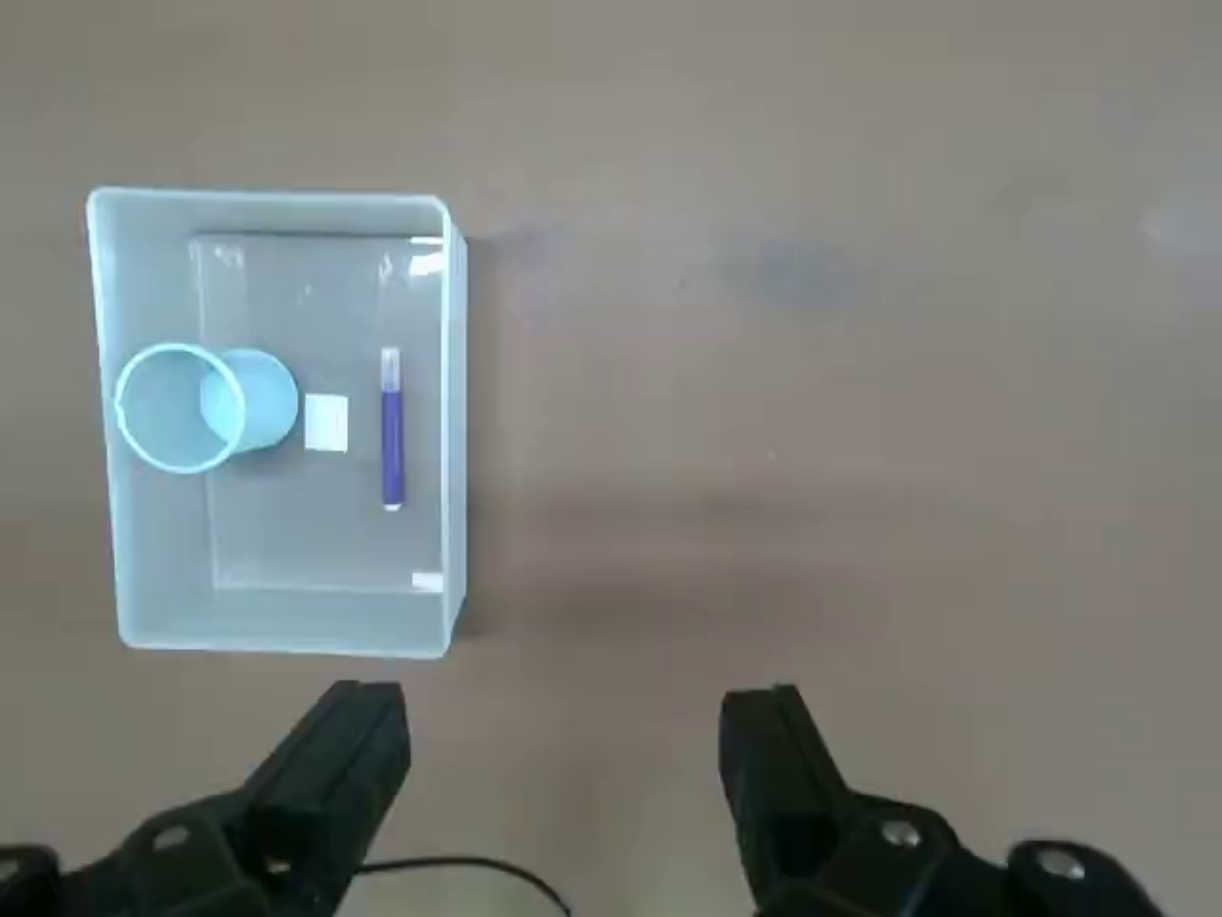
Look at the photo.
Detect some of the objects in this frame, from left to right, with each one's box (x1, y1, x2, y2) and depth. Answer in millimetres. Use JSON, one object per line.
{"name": "white plastic bin", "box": [88, 187, 466, 659], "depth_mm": 622}
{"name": "light blue cup", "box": [113, 342, 298, 474], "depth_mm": 571}
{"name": "white square paper", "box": [304, 394, 348, 453], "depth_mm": 605}
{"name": "purple marker", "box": [380, 348, 405, 512], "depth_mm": 599}

